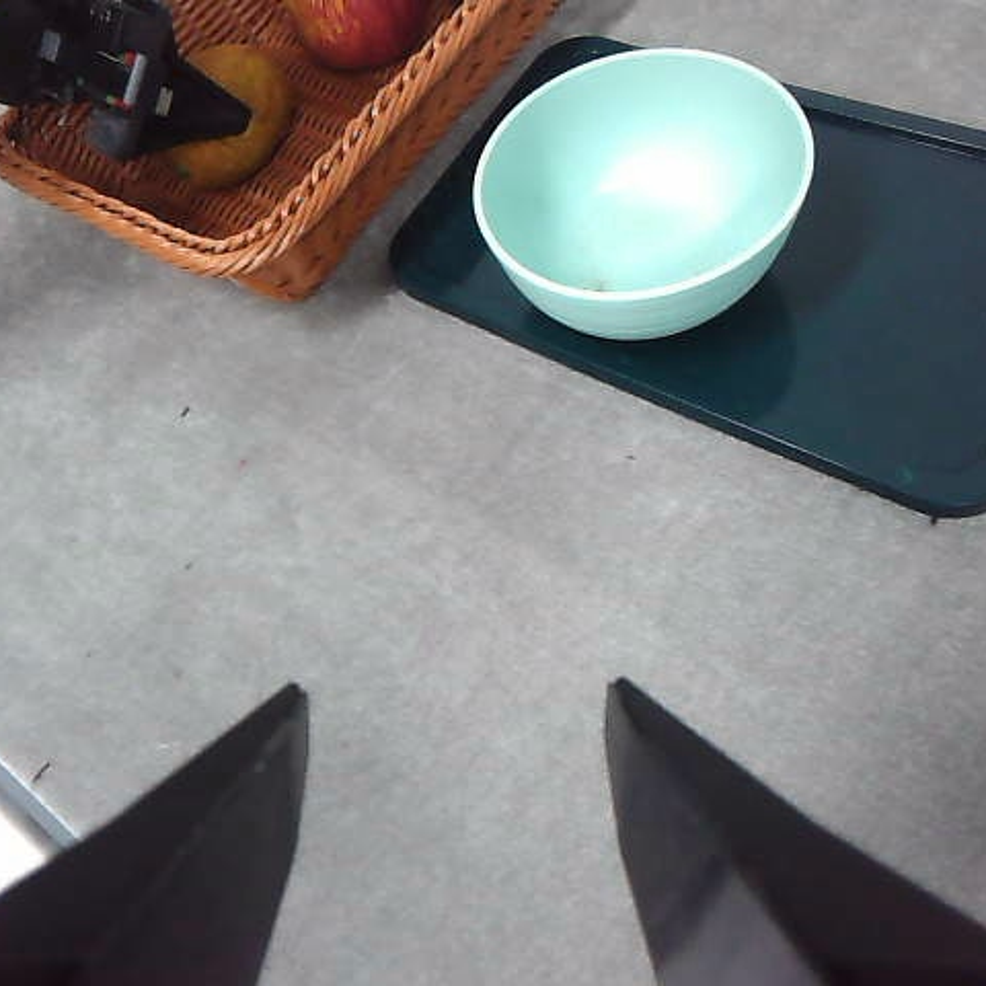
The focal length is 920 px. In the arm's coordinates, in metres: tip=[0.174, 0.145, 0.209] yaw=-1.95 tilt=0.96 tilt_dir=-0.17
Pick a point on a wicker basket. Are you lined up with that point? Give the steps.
Wicker basket: pixel (278, 231)
Spot straight below the gripper: (632, 910)
Error right in the image ≈ -0.104 m
Error up in the image ≈ 0.236 m
Image right, in the arm's axes = (cos(yaw), sin(yaw)) = (cos(-1.95), sin(-1.95)) = (-0.370, -0.929)
Image up, in the arm's axes = (-sin(yaw), cos(yaw)) = (0.929, -0.370)
Move = error right × image right + error up × image up = -0.104 × (-0.370, -0.929) + 0.236 × (0.929, -0.370) = (0.258, 0.009) m
Target = tip + move = (0.174, 0.145) + (0.258, 0.009) = (0.432, 0.154) m
Distance to move = √(0.258² + 0.009²) = 0.258 m
Lined up (within 0.02 m)? 0.258 ≥ 0.02, so no
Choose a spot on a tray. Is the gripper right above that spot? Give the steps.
Tray: pixel (902, 358)
Spot straight below the gripper: (632, 910)
Error right in the image ≈ 0.116 m
Error up in the image ≈ 0.179 m
Image right, in the arm's axes = (cos(yaw), sin(yaw)) = (cos(-1.95), sin(-1.95)) = (-0.370, -0.929)
Image up, in the arm's axes = (-sin(yaw), cos(yaw)) = (0.929, -0.370)
Move = error right × image right + error up × image up = 0.116 × (-0.370, -0.929) + 0.179 × (0.929, -0.370) = (0.123, -0.174) m
Target = tip + move = (0.174, 0.145) + (0.123, -0.174) = (0.297, -0.029) m
Distance to move = √(0.123² + (-0.174)²) = 0.213 m
Lined up (within 0.02 m)? 0.213 ≥ 0.02, so no
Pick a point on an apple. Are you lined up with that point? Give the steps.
Apple: pixel (350, 35)
Spot straight below the gripper: (632, 910)
Error right in the image ≈ -0.086 m
Error up in the image ≈ 0.370 m
Image right, in the arm's axes = (cos(yaw), sin(yaw)) = (cos(-1.95), sin(-1.95)) = (-0.370, -0.929)
Image up, in the arm's axes = (-sin(yaw), cos(yaw)) = (0.929, -0.370)
Move = error right × image right + error up × image up = -0.086 × (-0.370, -0.929) + 0.370 × (0.929, -0.370) = (0.376, -0.057) m
Target = tip + move = (0.174, 0.145) + (0.376, -0.057) = (0.550, 0.088) m
Distance to move = √(0.376² + (-0.057)²) = 0.380 m
Lined up (within 0.02 m)? 0.380 ≥ 0.02, so no
